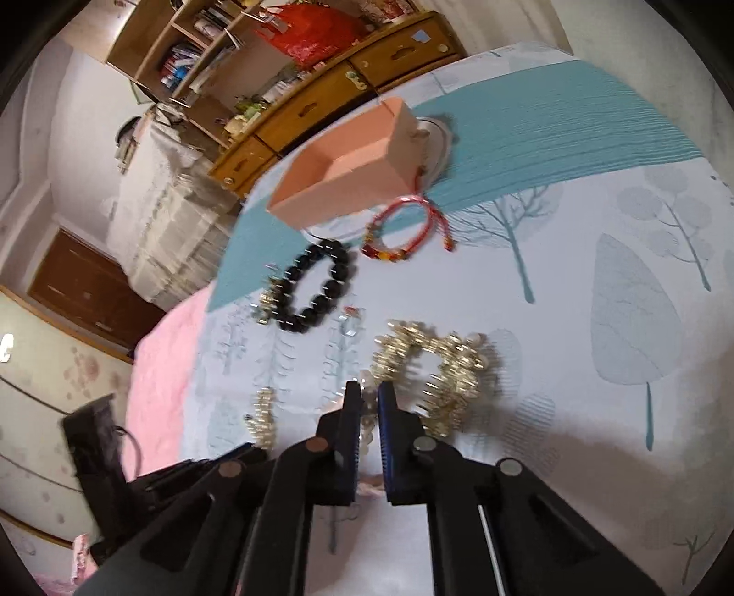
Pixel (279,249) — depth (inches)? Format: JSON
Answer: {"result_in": 13.1}
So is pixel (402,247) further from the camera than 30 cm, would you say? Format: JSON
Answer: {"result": false}
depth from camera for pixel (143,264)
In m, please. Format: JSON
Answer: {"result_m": 1.528}
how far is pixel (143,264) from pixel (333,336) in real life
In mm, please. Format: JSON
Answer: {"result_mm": 2109}
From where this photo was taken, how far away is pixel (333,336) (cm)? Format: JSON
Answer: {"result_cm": 21.3}
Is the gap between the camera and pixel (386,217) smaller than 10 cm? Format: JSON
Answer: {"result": false}
